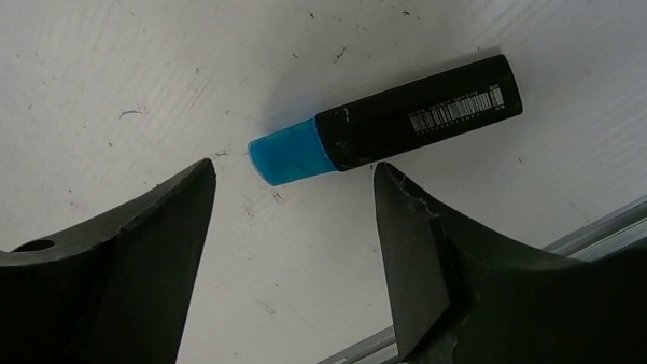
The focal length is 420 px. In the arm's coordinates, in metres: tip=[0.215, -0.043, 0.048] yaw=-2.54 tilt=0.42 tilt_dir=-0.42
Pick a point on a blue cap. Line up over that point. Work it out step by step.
Blue cap: at (291, 154)
Where the gripper would land: (309, 138)
Gap right in the image ~ -0.008 m
Gap up in the image ~ -0.009 m
Image right, in the arm's axes = (cos(yaw), sin(yaw)) = (cos(-2.54), sin(-2.54)) = (-0.824, -0.566)
Image up, in the arm's axes = (-sin(yaw), cos(yaw)) = (0.566, -0.824)
Move = gap right * image right + gap up * image up = -0.008 * (-0.824, -0.566) + (-0.009) * (0.566, -0.824) = (0.001, 0.012) m
Target = tip + move = (0.215, -0.043) + (0.001, 0.012) = (0.216, -0.031) m
Distance to move = sqrt(0.001**2 + 0.012**2) = 0.012 m
Already lined up (within 0.02 m)? 0.012 < 0.02, so yes
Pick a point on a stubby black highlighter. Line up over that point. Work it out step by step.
Stubby black highlighter: at (432, 109)
Where the gripper would land: (309, 138)
Gap right in the image ~ 0.045 m
Gap up in the image ~ 0.018 m
Image right, in the arm's axes = (cos(yaw), sin(yaw)) = (cos(-2.54), sin(-2.54)) = (-0.824, -0.566)
Image up, in the arm's axes = (-sin(yaw), cos(yaw)) = (0.566, -0.824)
Move = gap right * image right + gap up * image up = 0.045 * (-0.824, -0.566) + 0.018 * (0.566, -0.824) = (-0.027, -0.040) m
Target = tip + move = (0.215, -0.043) + (-0.027, -0.040) = (0.188, -0.083) m
Distance to move = sqrt((-0.027)**2 + (-0.040)**2) = 0.048 m
Already lined up (within 0.02 m)? 0.048 >= 0.02, so no
